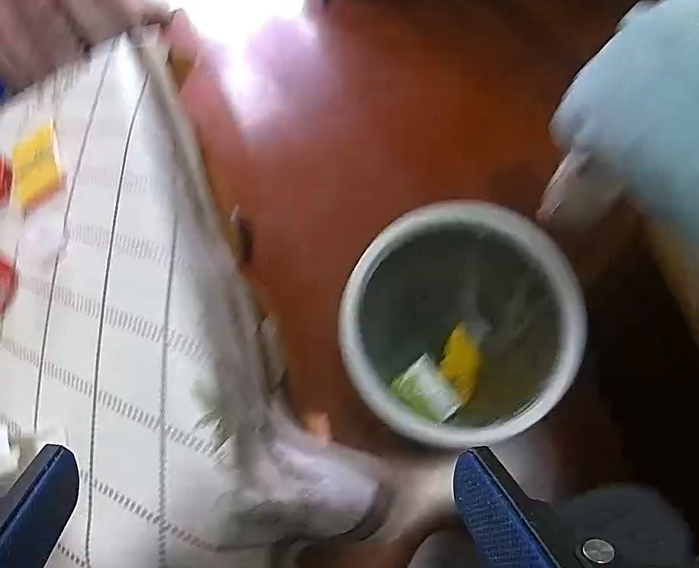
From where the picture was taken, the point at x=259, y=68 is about 1065 mm away.
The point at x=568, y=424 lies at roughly 657 mm from the camera.
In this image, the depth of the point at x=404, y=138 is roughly 912 mm.
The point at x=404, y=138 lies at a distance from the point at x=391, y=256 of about 474 mm.
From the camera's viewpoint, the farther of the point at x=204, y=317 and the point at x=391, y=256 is the point at x=391, y=256.
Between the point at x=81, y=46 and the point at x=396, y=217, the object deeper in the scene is the point at x=81, y=46.
